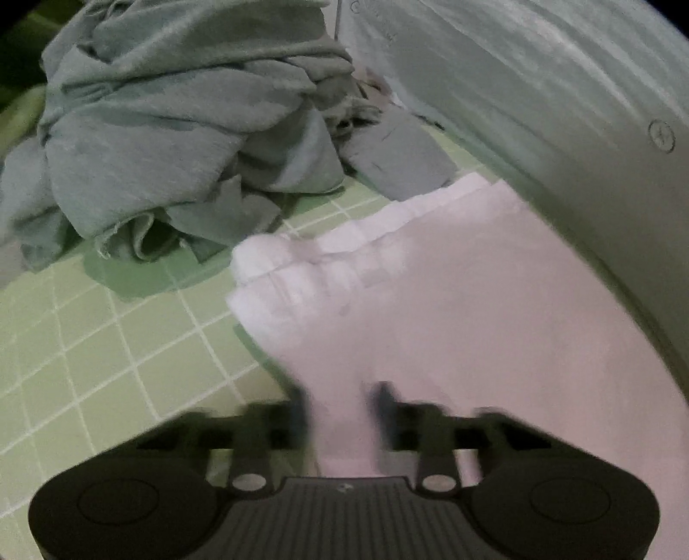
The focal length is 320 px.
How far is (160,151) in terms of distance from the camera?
0.137 m

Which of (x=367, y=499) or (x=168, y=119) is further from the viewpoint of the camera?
(x=168, y=119)

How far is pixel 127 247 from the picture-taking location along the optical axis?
0.178 metres

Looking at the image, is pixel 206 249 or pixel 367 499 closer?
pixel 367 499

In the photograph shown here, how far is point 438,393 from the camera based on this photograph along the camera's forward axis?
7.04 inches

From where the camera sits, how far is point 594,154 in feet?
0.699

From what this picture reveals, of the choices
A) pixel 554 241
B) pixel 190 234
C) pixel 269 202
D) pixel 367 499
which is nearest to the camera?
pixel 367 499

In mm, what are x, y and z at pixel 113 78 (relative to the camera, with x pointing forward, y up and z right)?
(111, 130, -129)

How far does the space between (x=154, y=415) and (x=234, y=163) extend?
16.1 cm

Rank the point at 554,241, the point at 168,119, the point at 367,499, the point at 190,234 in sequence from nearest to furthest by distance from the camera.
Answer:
1. the point at 367,499
2. the point at 168,119
3. the point at 190,234
4. the point at 554,241

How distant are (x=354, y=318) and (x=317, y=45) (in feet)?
0.763

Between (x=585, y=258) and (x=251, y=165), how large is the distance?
0.352 metres

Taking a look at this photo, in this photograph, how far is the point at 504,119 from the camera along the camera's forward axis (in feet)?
0.926

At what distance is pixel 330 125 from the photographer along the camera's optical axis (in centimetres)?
25.5

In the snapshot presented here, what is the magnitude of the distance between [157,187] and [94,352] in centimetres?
10.1

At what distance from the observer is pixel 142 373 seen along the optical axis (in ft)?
0.483

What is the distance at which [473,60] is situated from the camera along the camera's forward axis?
0.263 meters

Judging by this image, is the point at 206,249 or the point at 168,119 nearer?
the point at 168,119

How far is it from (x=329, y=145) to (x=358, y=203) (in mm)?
57

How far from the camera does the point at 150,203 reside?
5.59 inches

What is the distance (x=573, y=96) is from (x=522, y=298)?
0.216 meters

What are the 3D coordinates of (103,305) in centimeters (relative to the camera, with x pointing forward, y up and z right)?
(16.0, 0.1, -14.8)

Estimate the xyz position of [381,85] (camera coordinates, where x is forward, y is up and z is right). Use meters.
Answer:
(0.395, 0.332, 0.062)
